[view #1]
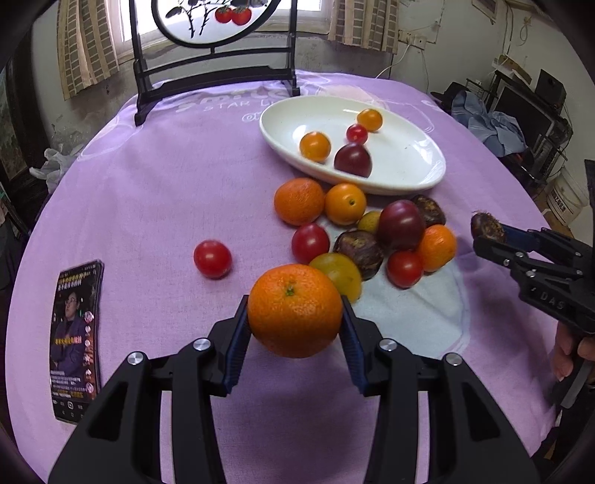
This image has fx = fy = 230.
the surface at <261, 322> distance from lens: 4 inches.
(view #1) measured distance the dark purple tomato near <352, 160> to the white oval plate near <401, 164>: 4 inches.
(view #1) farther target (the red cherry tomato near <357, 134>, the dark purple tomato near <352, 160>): The red cherry tomato.
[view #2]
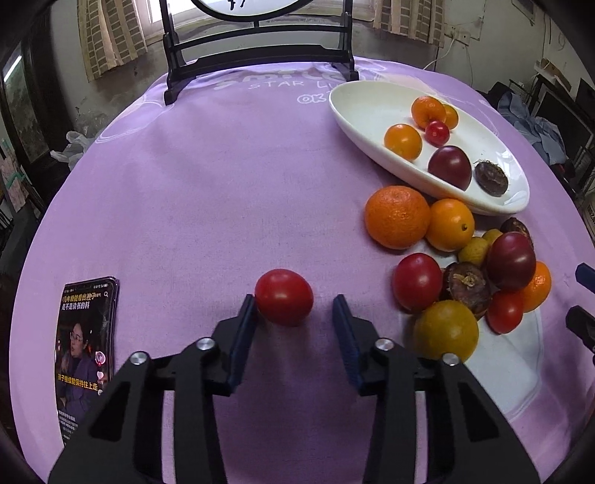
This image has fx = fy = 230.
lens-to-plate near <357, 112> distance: 9 inches.
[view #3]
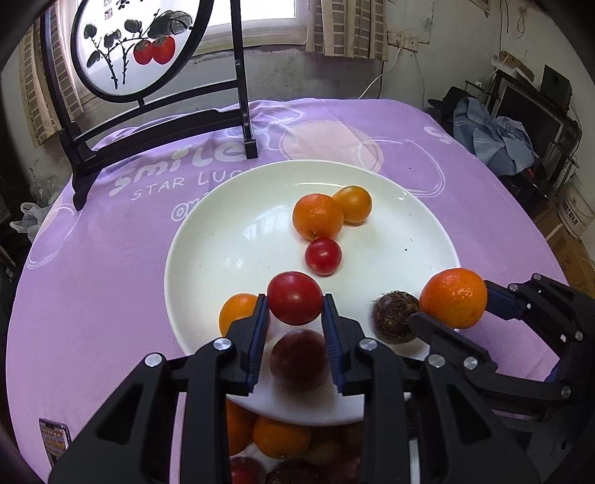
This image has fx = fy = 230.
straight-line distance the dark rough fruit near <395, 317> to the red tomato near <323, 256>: 3 inches.
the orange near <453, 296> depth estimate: 4 inches.
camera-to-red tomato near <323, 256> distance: 7 inches.
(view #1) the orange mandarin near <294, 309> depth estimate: 4 inches.
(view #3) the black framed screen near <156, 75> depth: 9 inches.
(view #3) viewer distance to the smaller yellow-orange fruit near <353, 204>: 8 inches.
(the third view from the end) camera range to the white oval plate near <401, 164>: 11 inches.
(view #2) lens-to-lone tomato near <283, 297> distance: 4 inches.
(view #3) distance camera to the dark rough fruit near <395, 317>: 6 inches.
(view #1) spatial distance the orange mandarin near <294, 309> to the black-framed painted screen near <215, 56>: 20 inches.
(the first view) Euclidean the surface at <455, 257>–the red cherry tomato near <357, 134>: 8 inches.
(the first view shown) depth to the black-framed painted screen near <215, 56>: 13 inches.
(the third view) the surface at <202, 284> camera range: 7 inches.
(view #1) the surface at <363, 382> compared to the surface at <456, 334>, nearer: The surface at <363, 382>.
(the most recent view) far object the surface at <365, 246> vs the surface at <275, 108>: The surface at <275, 108>.
